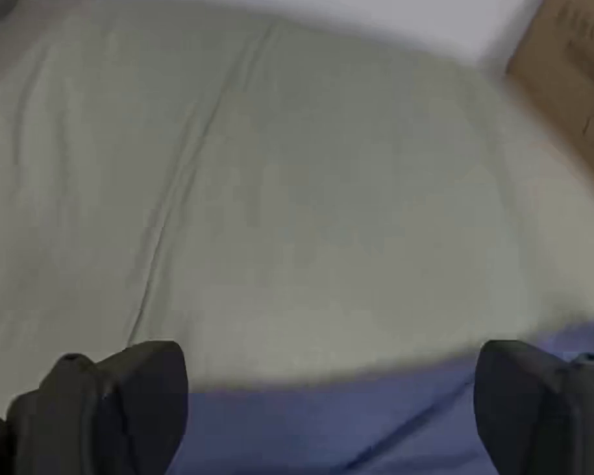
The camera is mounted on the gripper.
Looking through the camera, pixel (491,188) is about 552 mm away.
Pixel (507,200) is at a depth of 546 mm.
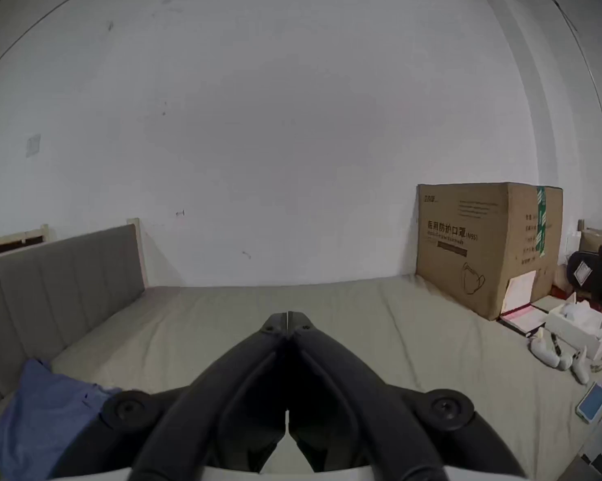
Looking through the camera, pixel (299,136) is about 1039 mm away.
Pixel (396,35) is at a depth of 949 mm.
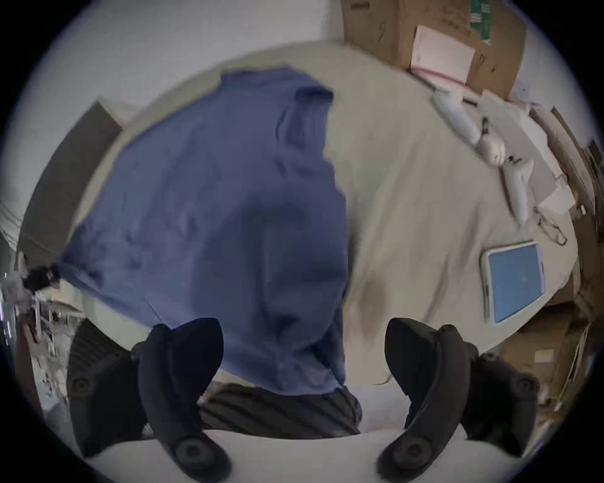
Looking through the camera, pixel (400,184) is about 143 mm away.
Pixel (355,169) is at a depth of 154 mm.
